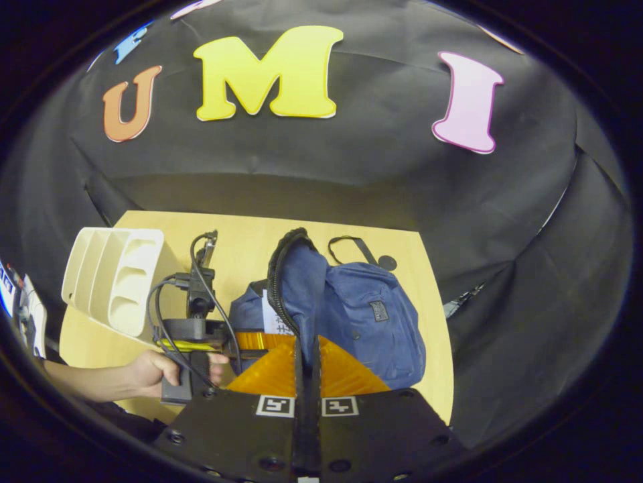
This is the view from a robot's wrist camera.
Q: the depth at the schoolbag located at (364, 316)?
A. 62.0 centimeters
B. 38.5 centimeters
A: B
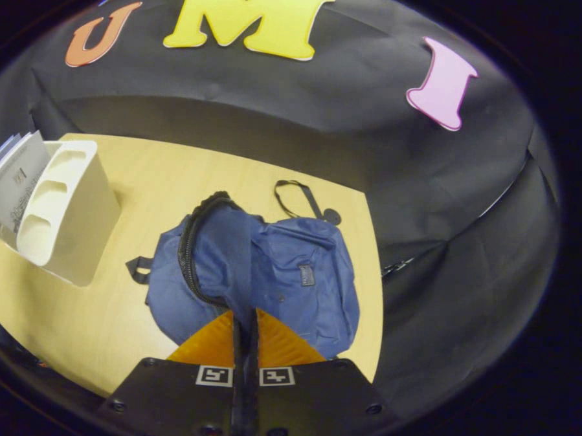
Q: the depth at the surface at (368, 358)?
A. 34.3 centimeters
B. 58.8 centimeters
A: A
